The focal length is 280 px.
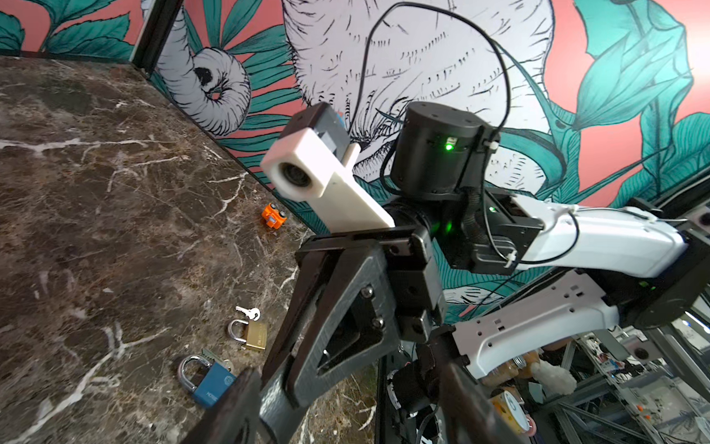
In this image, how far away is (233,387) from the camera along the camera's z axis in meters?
0.080

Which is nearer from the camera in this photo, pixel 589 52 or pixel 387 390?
pixel 387 390

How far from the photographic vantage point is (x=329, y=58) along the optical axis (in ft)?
1.880

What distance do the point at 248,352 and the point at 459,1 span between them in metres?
0.639

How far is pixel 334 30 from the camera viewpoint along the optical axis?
1.813 feet

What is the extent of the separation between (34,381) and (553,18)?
808mm

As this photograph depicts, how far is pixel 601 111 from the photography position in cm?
55.2

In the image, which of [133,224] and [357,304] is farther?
[133,224]

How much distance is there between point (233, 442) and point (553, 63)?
0.690m

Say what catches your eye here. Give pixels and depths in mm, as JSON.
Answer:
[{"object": "toothed key", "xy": [212, 356], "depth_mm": 314}, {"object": "silver key", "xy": [249, 313], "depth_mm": 381}]

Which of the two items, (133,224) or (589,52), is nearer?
(133,224)

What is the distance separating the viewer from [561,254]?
27.3cm

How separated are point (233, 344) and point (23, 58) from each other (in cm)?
48.5

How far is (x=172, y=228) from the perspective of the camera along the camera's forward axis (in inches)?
15.07

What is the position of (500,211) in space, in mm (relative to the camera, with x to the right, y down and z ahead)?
(130, -9, 253)

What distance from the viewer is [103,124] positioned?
1.341ft

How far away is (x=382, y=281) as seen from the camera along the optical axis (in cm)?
17.1

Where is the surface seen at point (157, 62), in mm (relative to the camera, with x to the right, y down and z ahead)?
(-447, -337, 614)
